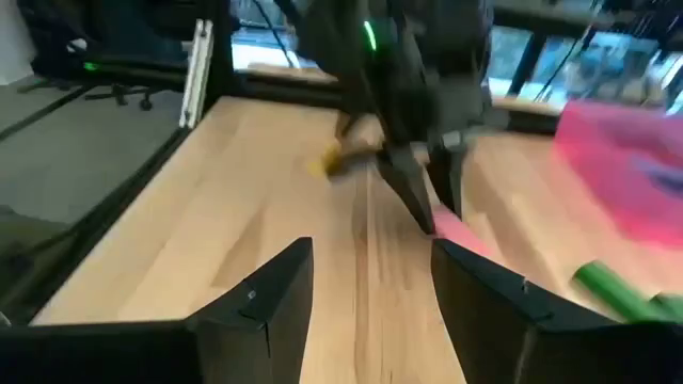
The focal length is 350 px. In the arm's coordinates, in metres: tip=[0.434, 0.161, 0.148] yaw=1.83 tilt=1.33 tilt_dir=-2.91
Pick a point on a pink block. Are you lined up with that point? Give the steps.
Pink block: at (460, 232)
Where the gripper would land if it went straight down: below the picture
Gap right in the picture ≈ 0.108 m
Gap up in the picture ≈ 0.167 m
Picture right, in the arm's axes = (cos(yaw), sin(yaw)) = (cos(1.83), sin(1.83)) = (-0.256, 0.967)
Picture up, in the arm's axes = (-sin(yaw), cos(yaw)) = (-0.967, -0.256)
Move = gap right × picture right + gap up × picture up = 0.108 × (-0.256, 0.967) + 0.167 × (-0.967, -0.256) = (-0.189, 0.062) m
Goal = tip + move = (0.434, 0.161) + (-0.189, 0.062) = (0.245, 0.223) m
Length of the move = √((-0.189)² + 0.062²) = 0.199 m
Lined up (within 0.02 m)? 0.199 ≥ 0.02, so no
